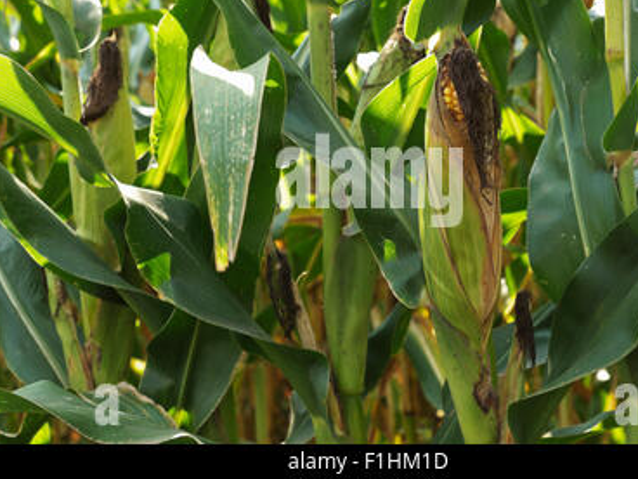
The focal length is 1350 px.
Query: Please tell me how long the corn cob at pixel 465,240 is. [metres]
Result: Around 0.321 meters.
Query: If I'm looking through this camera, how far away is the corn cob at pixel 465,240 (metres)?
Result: Around 1.079 meters.
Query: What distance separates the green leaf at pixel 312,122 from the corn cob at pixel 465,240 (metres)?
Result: Around 0.177 meters.
